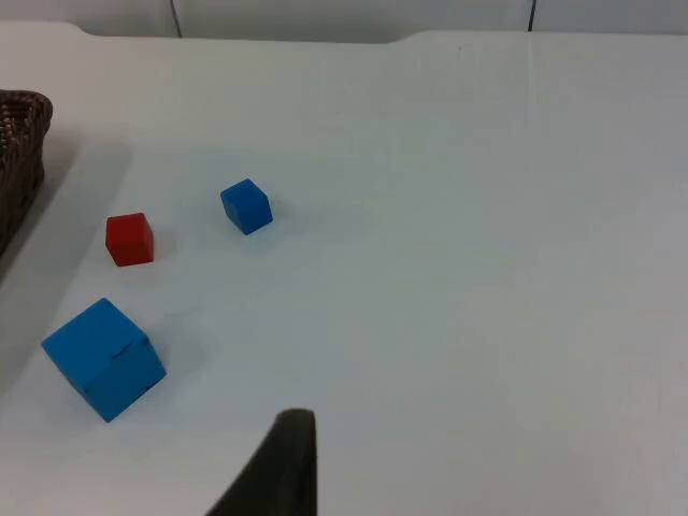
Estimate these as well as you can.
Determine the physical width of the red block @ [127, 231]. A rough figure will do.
4 centimeters
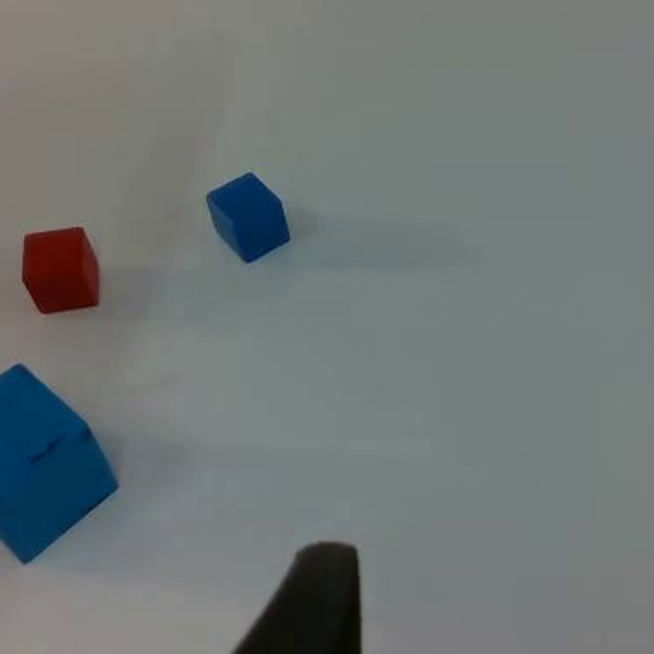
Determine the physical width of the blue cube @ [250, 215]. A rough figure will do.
4 centimeters
